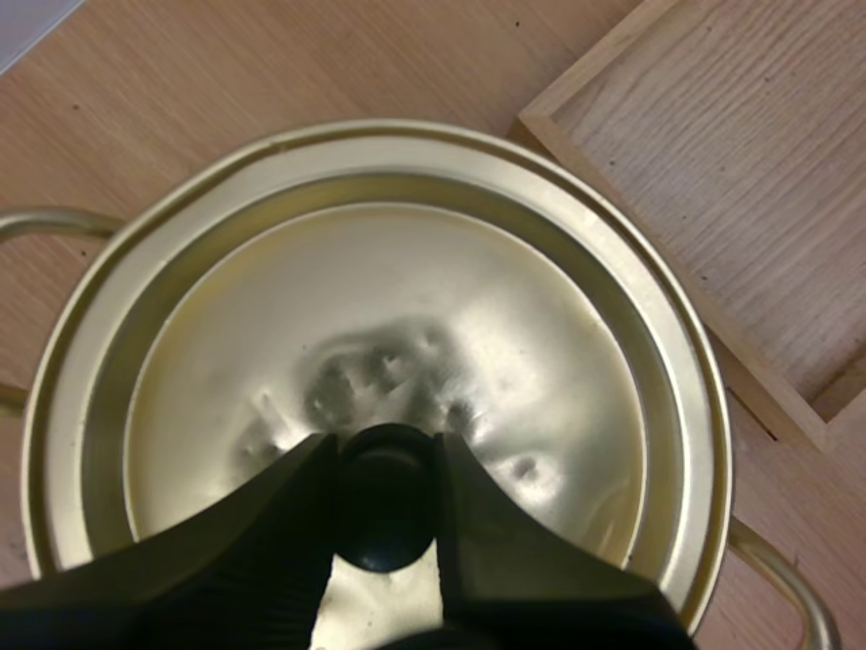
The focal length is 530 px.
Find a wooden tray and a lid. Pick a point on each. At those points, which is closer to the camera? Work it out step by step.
Wooden tray: at (713, 114), depth ≈ 19.8 cm
Lid: at (353, 276), depth ≈ 13.9 cm
Comparison: 13.9 < 19.8
Closer: lid
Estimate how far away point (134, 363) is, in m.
0.134
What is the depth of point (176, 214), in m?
0.129
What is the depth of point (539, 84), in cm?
20.5
